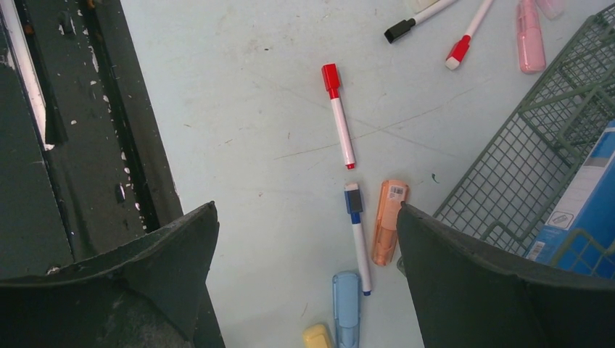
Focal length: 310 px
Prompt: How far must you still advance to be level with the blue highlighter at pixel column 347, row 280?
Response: 2.7 cm

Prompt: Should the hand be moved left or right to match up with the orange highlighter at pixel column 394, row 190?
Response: right

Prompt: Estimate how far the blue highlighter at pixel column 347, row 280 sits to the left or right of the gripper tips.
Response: right by 3.7 cm

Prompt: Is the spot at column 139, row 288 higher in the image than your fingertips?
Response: no

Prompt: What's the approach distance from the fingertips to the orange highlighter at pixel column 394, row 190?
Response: 10.1 cm

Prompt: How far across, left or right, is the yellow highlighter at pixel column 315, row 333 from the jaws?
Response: right by 0.6 cm

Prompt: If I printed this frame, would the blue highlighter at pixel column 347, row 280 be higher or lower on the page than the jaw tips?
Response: lower

